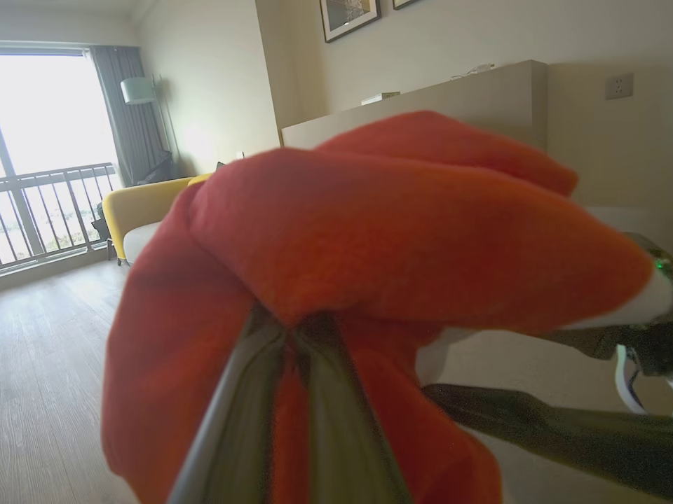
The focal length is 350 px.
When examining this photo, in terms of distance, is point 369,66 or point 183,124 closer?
point 369,66

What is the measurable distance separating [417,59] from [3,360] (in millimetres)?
2369

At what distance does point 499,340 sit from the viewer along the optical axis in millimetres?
499

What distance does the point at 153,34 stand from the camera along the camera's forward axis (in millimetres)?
2704

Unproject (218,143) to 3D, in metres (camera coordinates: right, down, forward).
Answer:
(-0.918, -0.844, 2.579)

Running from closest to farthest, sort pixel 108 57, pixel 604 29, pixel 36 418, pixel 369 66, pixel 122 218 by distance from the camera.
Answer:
pixel 36 418
pixel 604 29
pixel 369 66
pixel 122 218
pixel 108 57

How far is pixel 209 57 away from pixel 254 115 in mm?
634

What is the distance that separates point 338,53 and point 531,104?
119.4 centimetres

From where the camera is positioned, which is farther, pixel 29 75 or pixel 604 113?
pixel 29 75

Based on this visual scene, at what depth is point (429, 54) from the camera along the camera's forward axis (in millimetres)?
1702

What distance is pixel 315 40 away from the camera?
2.082 meters

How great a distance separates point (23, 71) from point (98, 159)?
0.877 m

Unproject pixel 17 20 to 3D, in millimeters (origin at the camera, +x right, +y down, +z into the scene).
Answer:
(-2374, -1741, 2172)

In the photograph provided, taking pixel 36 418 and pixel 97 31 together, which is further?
pixel 97 31

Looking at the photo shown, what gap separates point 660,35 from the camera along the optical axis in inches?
46.60

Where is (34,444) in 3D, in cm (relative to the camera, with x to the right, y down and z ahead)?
(-82.3, 53.4, 84.2)

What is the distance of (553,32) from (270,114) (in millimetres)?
1502

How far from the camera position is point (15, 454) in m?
0.812

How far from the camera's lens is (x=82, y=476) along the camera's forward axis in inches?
29.35

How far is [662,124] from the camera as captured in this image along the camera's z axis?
1.266 meters

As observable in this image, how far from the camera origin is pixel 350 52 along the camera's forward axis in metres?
1.955

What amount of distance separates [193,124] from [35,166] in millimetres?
1377

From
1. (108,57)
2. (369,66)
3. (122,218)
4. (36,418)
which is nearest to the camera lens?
(36,418)
